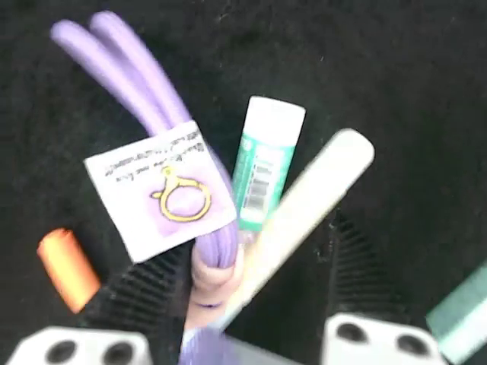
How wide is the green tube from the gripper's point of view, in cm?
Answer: 2.0 cm
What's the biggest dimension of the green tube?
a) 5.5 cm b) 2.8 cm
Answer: a
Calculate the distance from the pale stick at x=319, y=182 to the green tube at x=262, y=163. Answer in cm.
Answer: 2.6 cm
